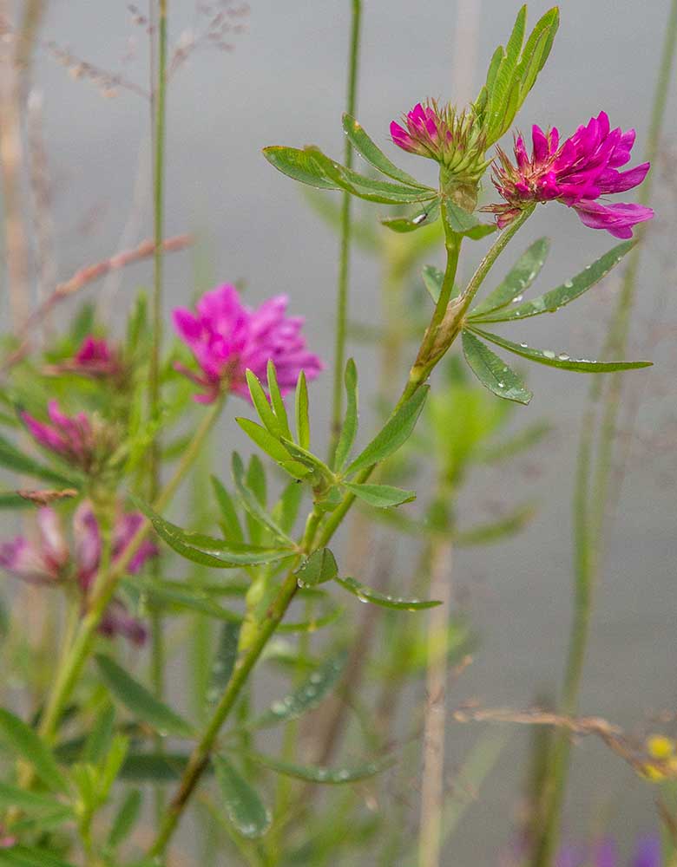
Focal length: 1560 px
<question>distance from camera to the green stem at pixel 291,579? Reply in plain English.</question>
<answer>12.7 inches or so.</answer>
<question>How far away does pixel 267,406 sit from the point where this was shot? Reply in plain English.</question>
<answer>Looks like 11.7 inches.</answer>
<question>Depth estimate for the narrow green leaflet at pixel 561,356, please. Reply in plain English.</question>
<answer>The camera is 11.7 inches from the narrow green leaflet at pixel 561,356.</answer>
<question>The magenta flower head at pixel 573,176 — depth? Reply in plain English.</question>
<answer>Around 11.5 inches.</answer>
<question>For this image, determine the depth of pixel 471,179. Reply in plain English.</question>
<answer>About 11.6 inches from the camera.</answer>
<question>I'm wondering how far the narrow green leaflet at pixel 561,356 is from the magenta flower head at pixel 573,176. Reply in plain English.</question>
<answer>That's roughly 1.3 inches.</answer>
<question>What distance separates pixel 79,563 from the camera? Reply in plain English.</question>
<answer>16.4 inches.</answer>
<question>Straight-line distance, the green stem at pixel 291,579 to pixel 471,179? Reply in plain English.</question>
<answer>roughly 3.5 inches</answer>
